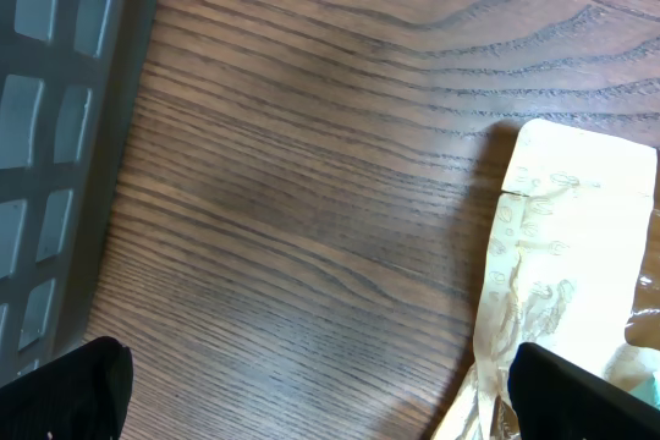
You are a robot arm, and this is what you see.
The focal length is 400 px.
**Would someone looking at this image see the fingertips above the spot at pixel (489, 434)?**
Yes.

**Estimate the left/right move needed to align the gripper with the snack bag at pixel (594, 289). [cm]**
Close to 8.7cm right.

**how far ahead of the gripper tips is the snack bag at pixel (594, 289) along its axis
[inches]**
1.2in more.

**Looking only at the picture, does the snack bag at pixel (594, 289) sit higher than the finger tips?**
Yes.

